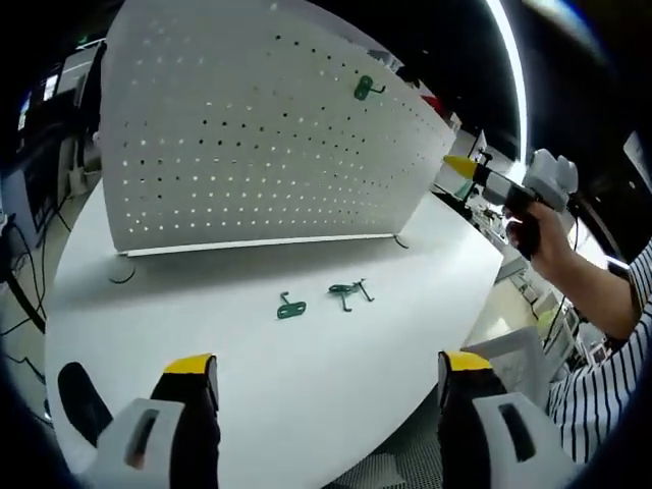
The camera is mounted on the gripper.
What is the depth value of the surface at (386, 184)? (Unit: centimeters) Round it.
About 45 centimeters
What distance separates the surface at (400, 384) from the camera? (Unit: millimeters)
About 263 millimeters
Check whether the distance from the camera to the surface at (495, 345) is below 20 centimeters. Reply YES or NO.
NO
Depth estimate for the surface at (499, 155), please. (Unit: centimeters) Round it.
About 348 centimeters
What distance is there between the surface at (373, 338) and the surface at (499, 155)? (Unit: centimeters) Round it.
About 573 centimeters
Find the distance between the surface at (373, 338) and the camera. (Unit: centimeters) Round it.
About 32 centimeters
